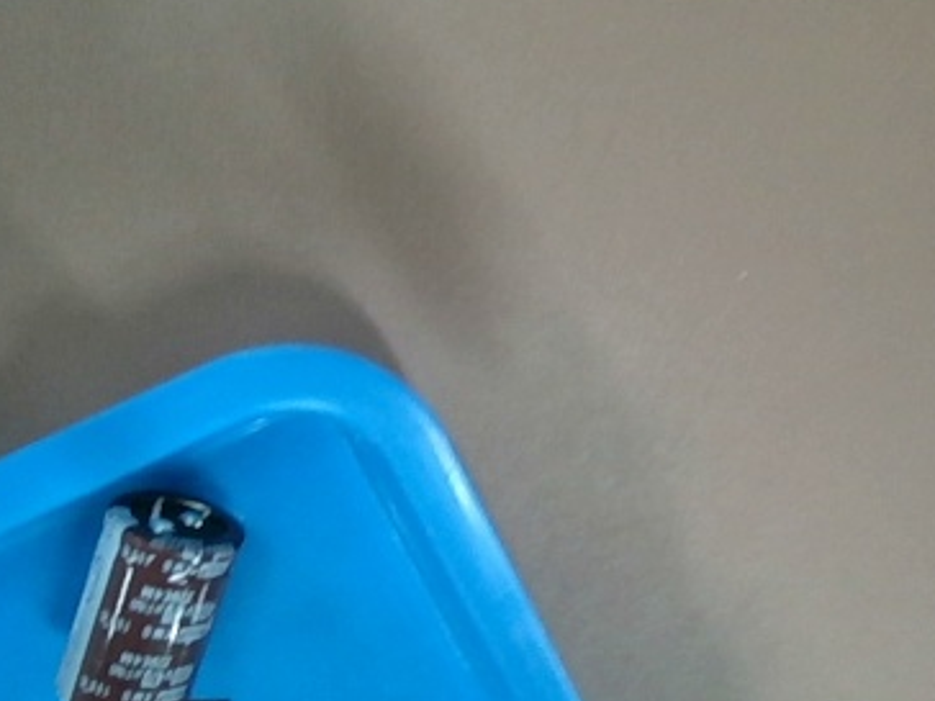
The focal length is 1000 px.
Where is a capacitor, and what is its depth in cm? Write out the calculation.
Position in the image: (150, 609)
Opposite edges: (82, 591), (212, 629)
Size in the image = sqrt((212 - 82)^2 + (629 - 591)^2) = 135 px
Real size ≈ 2.8 cm
Distance from the camera = focal length * real size / size in the image = 1000 * 2.8 / 135 = 20.7 cm
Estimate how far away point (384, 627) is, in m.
0.258
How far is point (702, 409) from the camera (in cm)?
26.6
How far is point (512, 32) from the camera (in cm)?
22.9
